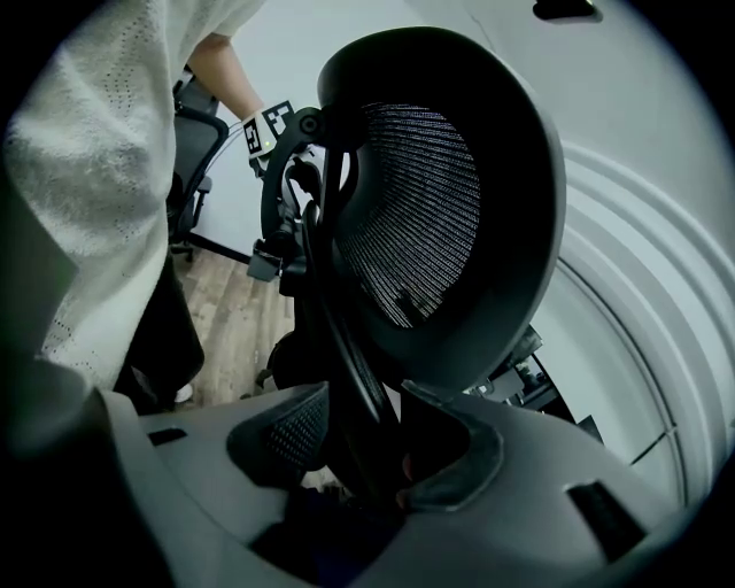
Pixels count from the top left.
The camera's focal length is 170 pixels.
Between the spot at pixel (276, 306) and the spot at pixel (267, 199), the greater distance from the camera belongs to the spot at pixel (276, 306).
Between the spot at pixel (275, 275) and the spot at pixel (207, 273), the greater distance from the camera belongs to the spot at pixel (275, 275).
Between the spot at pixel (269, 339) and the spot at pixel (255, 239), the greater distance from the camera belongs to the spot at pixel (255, 239).
The spot at pixel (234, 209) has a depth from the camera of 107.3 cm.
The estimated distance from the spot at pixel (255, 239) to the spot at pixel (207, 273) is 47.4 cm.
The vector from the spot at pixel (275, 275) to the spot at pixel (276, 306) has a length of 28.4 cm.
